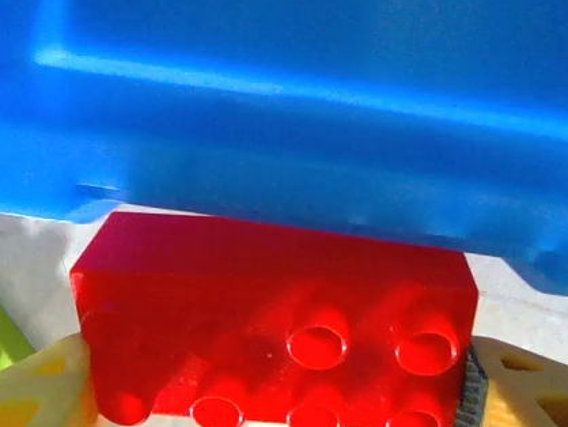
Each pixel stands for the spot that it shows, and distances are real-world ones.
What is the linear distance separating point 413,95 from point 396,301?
0.062 m

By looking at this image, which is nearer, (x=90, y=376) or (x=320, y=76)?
(x=90, y=376)

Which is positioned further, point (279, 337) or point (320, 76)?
point (320, 76)

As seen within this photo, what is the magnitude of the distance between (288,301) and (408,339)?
0.062 ft

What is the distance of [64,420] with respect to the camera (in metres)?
0.069

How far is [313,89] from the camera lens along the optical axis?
0.127 metres

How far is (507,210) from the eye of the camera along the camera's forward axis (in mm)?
77

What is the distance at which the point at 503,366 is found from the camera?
81mm

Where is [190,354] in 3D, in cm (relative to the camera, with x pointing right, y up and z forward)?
(-1.5, -2.2, 8.6)

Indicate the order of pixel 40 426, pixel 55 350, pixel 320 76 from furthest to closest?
pixel 320 76
pixel 55 350
pixel 40 426

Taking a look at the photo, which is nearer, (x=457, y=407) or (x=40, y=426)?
(x=40, y=426)

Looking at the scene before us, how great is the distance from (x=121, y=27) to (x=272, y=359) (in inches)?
3.30

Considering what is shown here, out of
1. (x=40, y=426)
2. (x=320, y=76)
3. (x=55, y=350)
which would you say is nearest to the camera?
(x=40, y=426)

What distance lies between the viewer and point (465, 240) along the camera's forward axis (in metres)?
0.080

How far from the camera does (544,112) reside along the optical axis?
0.127m

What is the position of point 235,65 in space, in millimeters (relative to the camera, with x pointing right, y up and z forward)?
(-12, 35, 125)

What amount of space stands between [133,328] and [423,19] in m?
0.092

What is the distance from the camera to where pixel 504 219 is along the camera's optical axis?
0.253 feet

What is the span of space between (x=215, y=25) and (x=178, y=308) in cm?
7.0

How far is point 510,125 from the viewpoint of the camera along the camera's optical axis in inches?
5.03

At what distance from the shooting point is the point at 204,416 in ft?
0.291

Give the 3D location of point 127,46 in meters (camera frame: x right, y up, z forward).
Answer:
(-0.038, 0.040, 0.124)

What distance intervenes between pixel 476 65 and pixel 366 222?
0.219 feet
